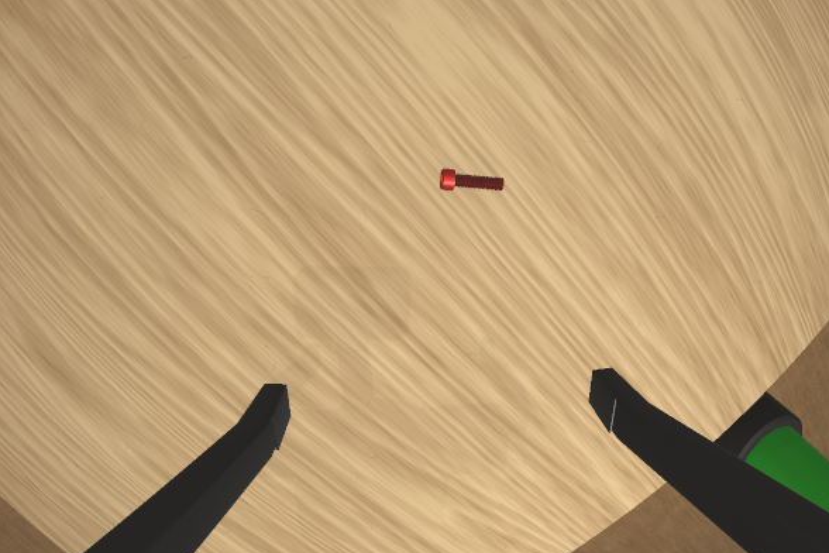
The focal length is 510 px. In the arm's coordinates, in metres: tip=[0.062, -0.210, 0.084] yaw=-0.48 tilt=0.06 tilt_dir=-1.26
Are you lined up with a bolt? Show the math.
Bolt: at (468, 181)
Spot straight below the gripper: (406, 241)
Gap right in the image ≈ 0.037 m
Gap up in the image ≈ 0.036 m
Image right, in the arm's axes = (cos(yaw), sin(yaw)) = (cos(-0.48), sin(-0.48)) = (0.887, -0.462)
Image up, in the arm's axes = (-sin(yaw), cos(yaw)) = (0.462, 0.887)
Move = gap right * image right + gap up * image up = 0.037 * (0.887, -0.462) + 0.036 * (0.462, 0.887) = (0.049, 0.015) m
Target = tip + move = (0.062, -0.210) + (0.049, 0.015) = (0.111, -0.195) m
Distance to move = sqrt(0.049^2 + 0.015^2) = 0.051 m
Lined up (within 0.02 m)? 0.051 >= 0.02, so no
